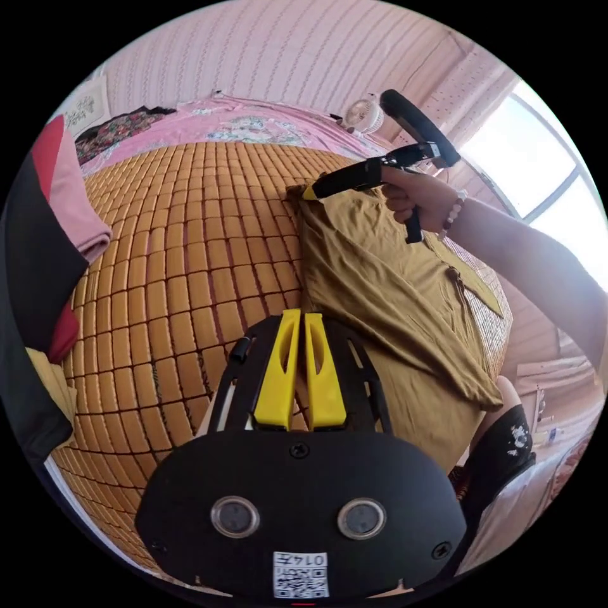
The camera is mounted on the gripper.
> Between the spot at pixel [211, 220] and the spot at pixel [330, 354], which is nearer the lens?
the spot at pixel [330, 354]
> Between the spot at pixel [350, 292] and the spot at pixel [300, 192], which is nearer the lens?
the spot at pixel [350, 292]
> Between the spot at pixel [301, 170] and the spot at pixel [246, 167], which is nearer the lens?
the spot at pixel [246, 167]
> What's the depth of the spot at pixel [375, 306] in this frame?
20.9 cm
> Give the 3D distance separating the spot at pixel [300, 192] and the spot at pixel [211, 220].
13.9 cm
